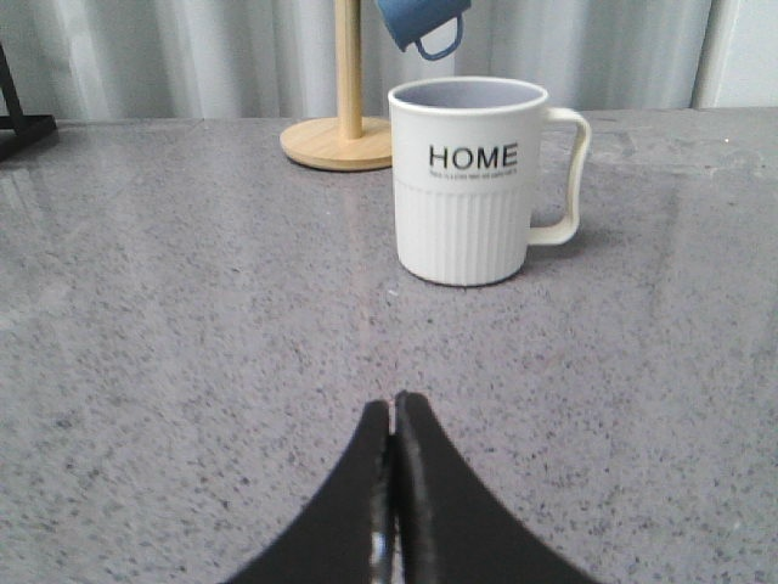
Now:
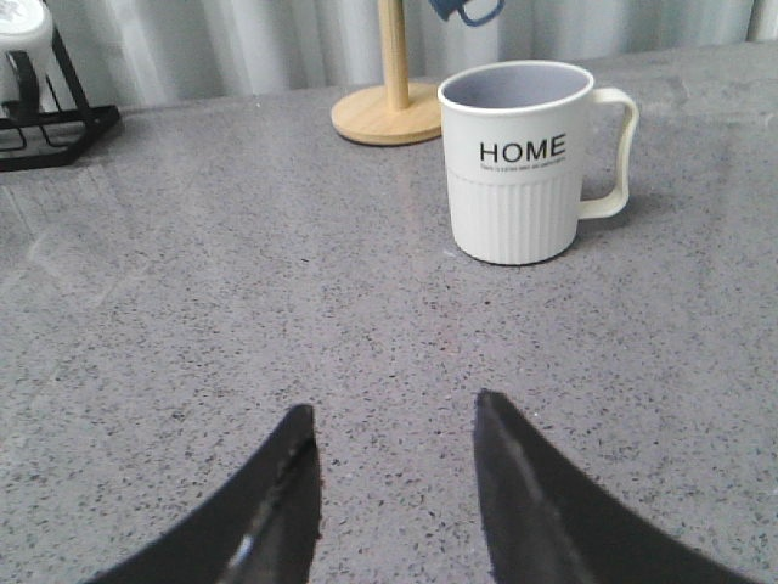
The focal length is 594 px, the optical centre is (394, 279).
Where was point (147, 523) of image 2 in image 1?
[4, 544]
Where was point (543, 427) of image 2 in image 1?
[483, 448]
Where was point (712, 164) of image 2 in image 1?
[660, 207]
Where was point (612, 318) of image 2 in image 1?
[560, 341]
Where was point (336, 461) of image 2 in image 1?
[244, 480]
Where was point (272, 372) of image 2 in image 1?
[182, 382]
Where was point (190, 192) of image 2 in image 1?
[119, 200]
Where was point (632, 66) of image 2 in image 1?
hidden
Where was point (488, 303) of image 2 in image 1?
[430, 321]
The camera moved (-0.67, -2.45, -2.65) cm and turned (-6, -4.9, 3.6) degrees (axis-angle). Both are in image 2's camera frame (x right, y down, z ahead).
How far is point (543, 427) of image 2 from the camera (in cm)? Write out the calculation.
Match in image 1: (483, 448)
Lens distortion: small
With the camera's turn undone = (483, 448) rotated by (6, 4.9, -3.6) degrees = (542, 377)
Shift in y = 377 - 427 = -50 px
Pixels from centre = 377 - 279 = 98 px
Depth = (focal length * move down - pixels from centre * move ahead) / shift = (594 * (-2.45) - 98 * (-2.65)) / (-50) = (-1455.3 - (-259.7)) / (-50) = -1195.6 / (-50) = 23.9 cm
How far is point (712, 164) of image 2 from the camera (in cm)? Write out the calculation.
Match in image 1: (660, 207)
Lens distortion: small
With the camera's turn undone = (660, 207) rotated by (6, 4.9, -3.6) degrees = (722, 119)
Shift in y = 119 - 164 = -45 px
Pixels from centre = 119 - 279 = -160 px
Depth = (focal length * move down - pixels from centre * move ahead) / shift = (594 * (-2.45) - (-160) * (-2.65)) / (-45) = (-1455.3 - 424) / (-45) = -1879.3 / (-45) = 41.8 cm
